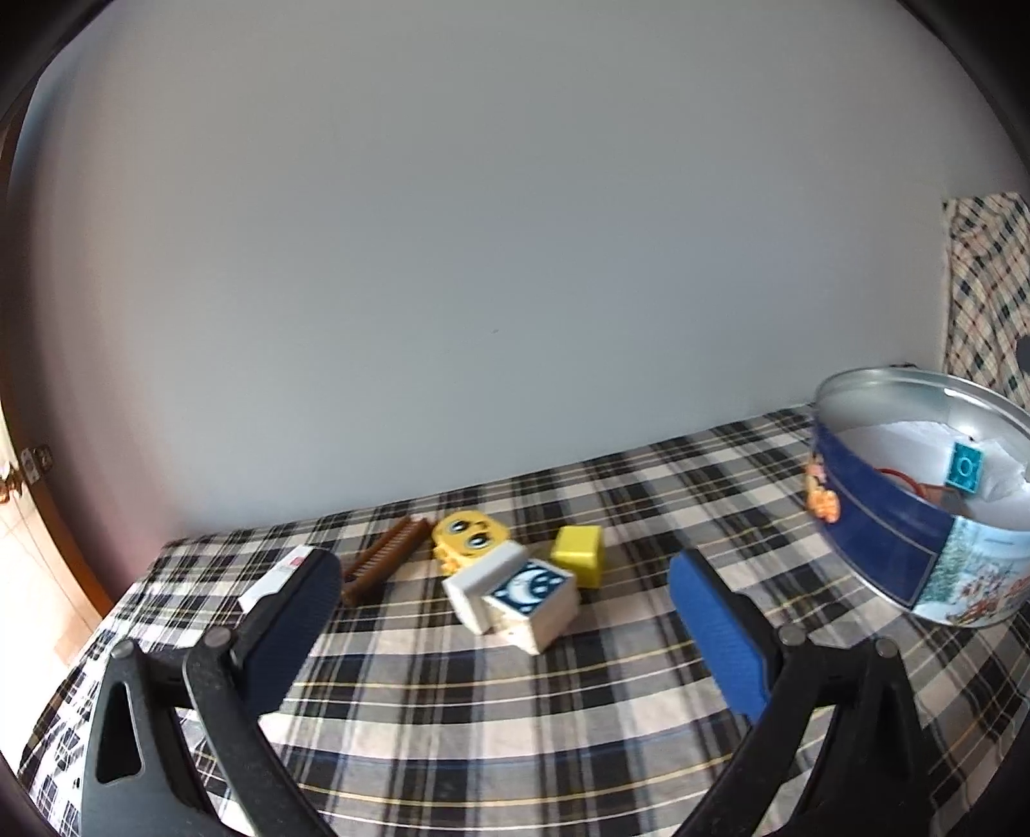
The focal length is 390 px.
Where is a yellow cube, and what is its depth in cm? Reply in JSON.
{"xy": [578, 555], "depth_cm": 21.3}
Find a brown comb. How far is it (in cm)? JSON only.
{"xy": [387, 567], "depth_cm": 27.2}
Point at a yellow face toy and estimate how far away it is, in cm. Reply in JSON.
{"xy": [468, 539], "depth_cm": 24.7}
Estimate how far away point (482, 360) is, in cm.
35.4
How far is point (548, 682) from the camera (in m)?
0.17
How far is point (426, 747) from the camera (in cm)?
14.1
